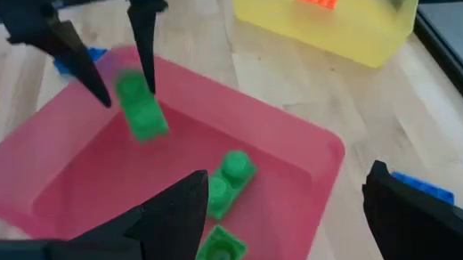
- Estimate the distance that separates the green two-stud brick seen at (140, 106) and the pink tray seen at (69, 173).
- 10.0 centimeters
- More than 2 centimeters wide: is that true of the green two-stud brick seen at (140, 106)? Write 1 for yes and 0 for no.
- 1
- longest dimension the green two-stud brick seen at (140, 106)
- 7.1 centimeters
